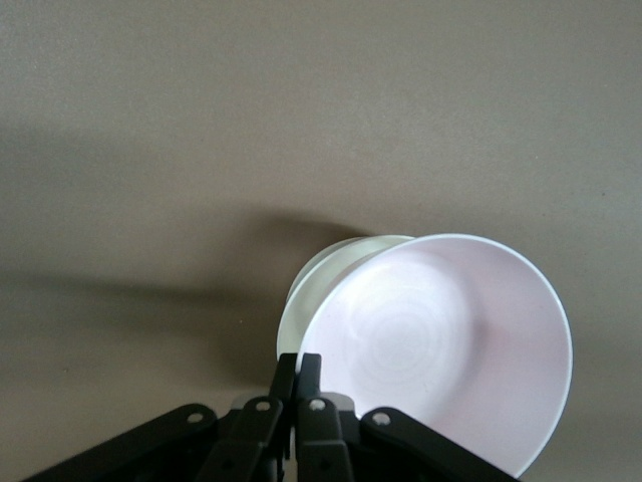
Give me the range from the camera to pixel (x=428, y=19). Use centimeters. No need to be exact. Roughly 23 cm.
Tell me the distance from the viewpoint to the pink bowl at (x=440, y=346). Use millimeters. Roughly 209 mm.
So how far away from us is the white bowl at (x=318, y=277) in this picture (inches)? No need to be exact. Roughly 9 in.
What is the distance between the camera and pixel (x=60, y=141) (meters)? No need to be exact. Roughly 0.20 m.
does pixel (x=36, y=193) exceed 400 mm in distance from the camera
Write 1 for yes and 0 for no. 0
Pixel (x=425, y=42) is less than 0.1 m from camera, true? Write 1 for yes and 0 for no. 0
